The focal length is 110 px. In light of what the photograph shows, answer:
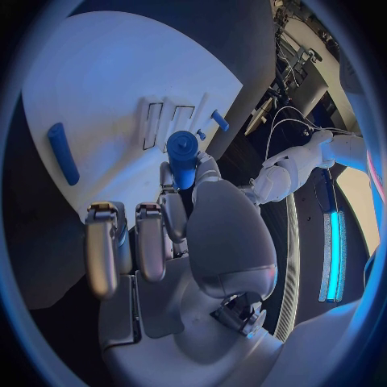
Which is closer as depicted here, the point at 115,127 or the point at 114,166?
the point at 115,127

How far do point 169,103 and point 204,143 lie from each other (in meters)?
0.22

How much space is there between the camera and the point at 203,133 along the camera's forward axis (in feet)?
0.74

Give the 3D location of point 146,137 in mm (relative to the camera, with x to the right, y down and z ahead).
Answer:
(-58, -58, 127)

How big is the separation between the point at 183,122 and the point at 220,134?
0.991 feet

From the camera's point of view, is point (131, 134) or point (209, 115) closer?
point (131, 134)

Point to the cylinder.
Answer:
(183, 157)

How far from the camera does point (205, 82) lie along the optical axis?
14.1 cm

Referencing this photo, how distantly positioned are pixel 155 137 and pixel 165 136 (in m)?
0.02

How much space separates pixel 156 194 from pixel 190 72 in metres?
0.26

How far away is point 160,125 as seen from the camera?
129mm

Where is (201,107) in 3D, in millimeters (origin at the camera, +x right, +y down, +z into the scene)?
(21, -132, 181)

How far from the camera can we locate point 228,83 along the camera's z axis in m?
0.18

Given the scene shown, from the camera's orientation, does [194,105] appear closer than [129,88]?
No

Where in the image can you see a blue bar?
(63, 152)

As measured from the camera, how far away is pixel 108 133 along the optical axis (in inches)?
3.59

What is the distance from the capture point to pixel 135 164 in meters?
0.16

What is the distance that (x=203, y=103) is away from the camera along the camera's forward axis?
175 mm

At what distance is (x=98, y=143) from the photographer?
0.288ft
